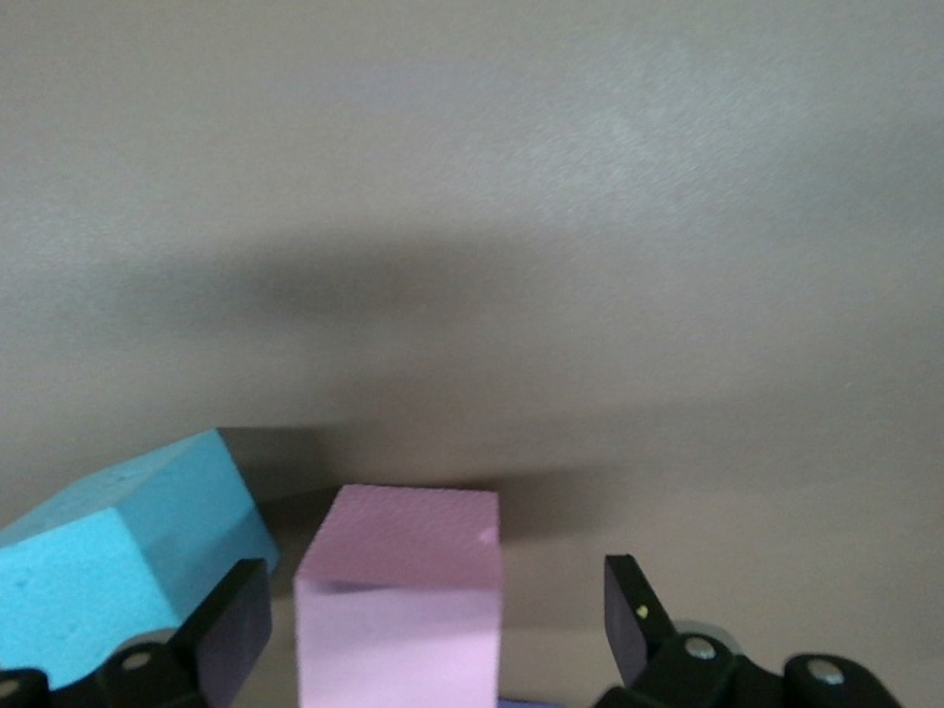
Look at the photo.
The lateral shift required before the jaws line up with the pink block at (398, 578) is 1cm to the left.
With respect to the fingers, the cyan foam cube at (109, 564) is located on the left.
